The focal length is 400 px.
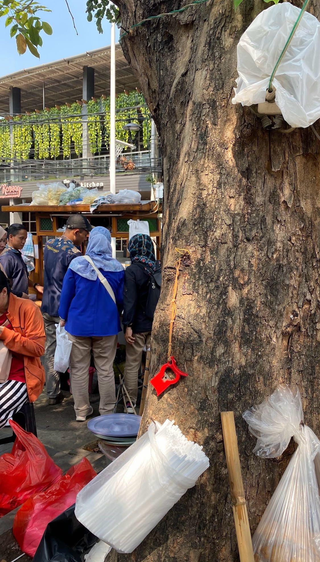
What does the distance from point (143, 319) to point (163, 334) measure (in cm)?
271

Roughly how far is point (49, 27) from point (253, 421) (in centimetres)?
334

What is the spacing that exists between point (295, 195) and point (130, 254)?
2955mm

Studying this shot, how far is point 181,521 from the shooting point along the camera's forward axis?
1585 millimetres

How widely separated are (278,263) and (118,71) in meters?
17.2

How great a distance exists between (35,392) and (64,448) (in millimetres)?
1065

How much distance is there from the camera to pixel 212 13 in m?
1.77

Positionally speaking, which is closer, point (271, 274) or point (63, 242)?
point (271, 274)

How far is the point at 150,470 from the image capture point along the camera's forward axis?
4.72 ft

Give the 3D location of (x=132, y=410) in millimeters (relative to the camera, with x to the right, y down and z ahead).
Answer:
(-304, 1448, 4465)

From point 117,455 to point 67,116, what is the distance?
15.6 m

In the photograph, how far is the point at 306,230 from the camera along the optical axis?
1.73m

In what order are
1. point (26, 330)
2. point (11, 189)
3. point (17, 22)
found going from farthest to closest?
point (11, 189) > point (17, 22) > point (26, 330)

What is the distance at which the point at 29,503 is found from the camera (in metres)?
2.32

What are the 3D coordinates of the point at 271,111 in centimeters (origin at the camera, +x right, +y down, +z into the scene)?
(43, -66, 155)

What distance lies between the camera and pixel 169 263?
5.97ft

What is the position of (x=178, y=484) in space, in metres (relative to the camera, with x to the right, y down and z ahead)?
(0.06, 0.72, 1.41)

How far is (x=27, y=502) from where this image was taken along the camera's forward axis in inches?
91.7

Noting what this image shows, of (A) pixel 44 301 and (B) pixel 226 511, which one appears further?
(A) pixel 44 301

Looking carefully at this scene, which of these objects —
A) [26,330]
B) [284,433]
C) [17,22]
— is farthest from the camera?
[17,22]

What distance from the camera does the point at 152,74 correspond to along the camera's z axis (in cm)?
219

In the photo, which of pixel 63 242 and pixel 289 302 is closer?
pixel 289 302

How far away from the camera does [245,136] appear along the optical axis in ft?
5.55
